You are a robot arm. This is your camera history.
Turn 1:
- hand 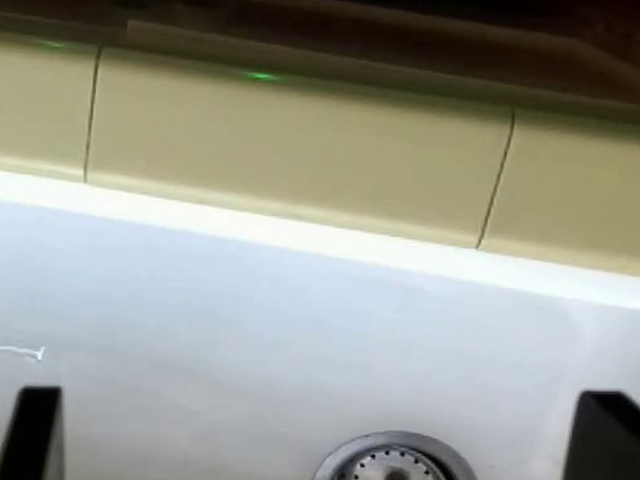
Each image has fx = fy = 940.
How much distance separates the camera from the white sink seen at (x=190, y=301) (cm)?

58.2 centimetres

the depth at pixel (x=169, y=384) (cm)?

60.4 centimetres

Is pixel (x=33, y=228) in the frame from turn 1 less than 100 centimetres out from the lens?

Yes

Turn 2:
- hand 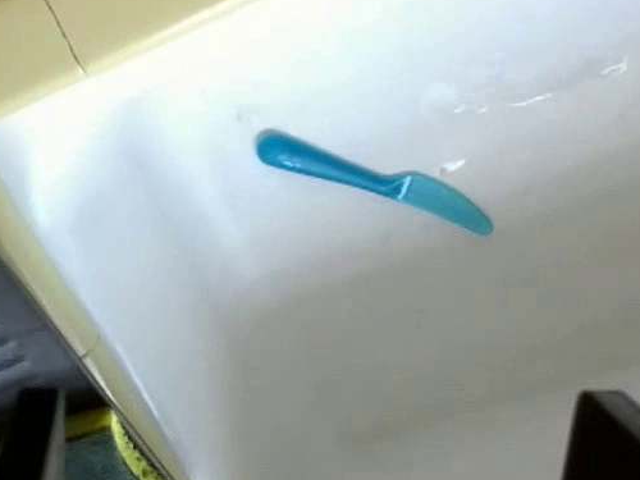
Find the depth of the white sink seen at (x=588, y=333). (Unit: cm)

73.5 centimetres

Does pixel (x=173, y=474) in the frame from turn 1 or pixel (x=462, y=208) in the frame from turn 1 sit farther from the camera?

Pixel (x=173, y=474) in the frame from turn 1

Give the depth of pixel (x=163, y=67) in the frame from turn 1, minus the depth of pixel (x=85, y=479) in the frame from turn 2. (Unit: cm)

-10.7 centimetres

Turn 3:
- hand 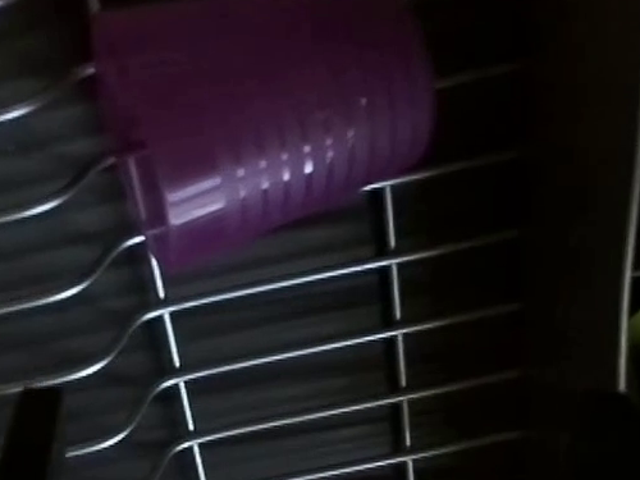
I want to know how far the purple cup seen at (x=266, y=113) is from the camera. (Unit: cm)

24.9 centimetres

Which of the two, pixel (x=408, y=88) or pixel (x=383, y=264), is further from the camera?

Pixel (x=383, y=264)

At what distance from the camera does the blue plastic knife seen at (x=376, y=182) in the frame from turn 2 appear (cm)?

65.8 centimetres

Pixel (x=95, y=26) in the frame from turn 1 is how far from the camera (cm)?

38.7 centimetres

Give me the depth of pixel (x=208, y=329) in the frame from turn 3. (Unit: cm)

35.2 centimetres

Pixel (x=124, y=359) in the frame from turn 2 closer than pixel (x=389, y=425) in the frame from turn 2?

Yes

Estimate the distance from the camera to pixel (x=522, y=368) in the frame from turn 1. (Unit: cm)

60.2 centimetres

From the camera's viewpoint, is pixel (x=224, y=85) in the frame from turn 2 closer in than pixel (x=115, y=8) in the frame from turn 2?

No

